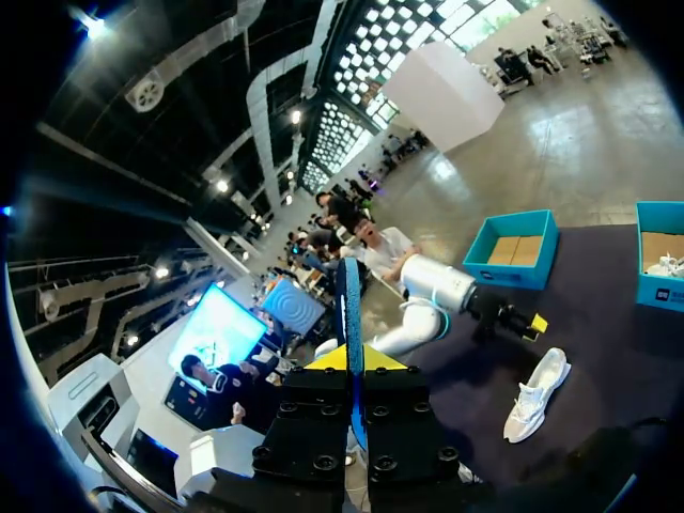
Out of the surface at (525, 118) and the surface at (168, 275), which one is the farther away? surface at (168, 275)
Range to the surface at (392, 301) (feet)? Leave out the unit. 9.9
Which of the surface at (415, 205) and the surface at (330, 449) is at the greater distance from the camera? surface at (415, 205)
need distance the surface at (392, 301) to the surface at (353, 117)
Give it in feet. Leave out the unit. 21.6
